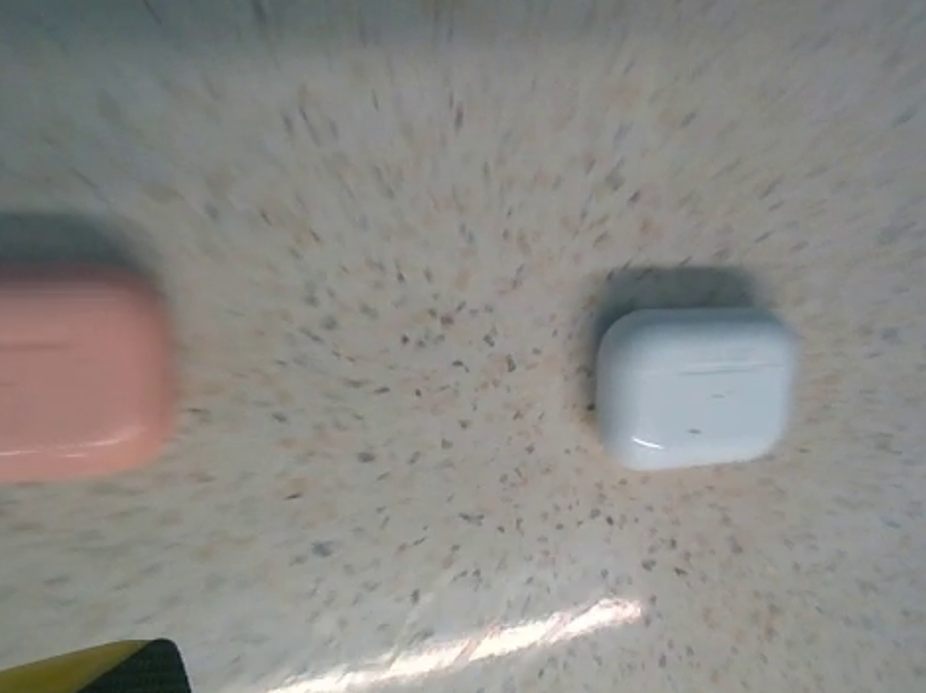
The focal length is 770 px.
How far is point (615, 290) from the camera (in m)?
0.213
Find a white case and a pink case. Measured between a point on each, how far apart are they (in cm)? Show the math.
White case: at (696, 386), depth ≈ 20.5 cm
Pink case: at (38, 375), depth ≈ 14.9 cm
Difference in the image plane ≈ 13.9 cm
Depth difference = 20.5 - 14.9 = 5.6 cm
Total distance = √(difference in the image plane² + depth difference²) = √(13.9² + 5.6²) = 15.0 cm
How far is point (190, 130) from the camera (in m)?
0.168
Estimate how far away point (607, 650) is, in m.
0.236
